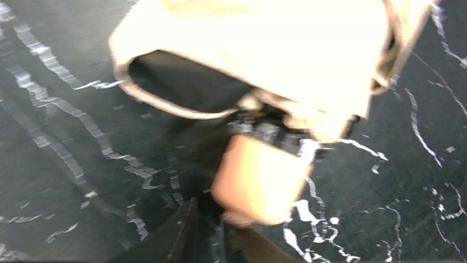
Prompt: aim check on the beige fabric at <300, 43>, tolerance 2 inches
True or false?
Response: False

Prompt: depth of the beige fabric at <300, 43>
Use inches.
Response: 3.4

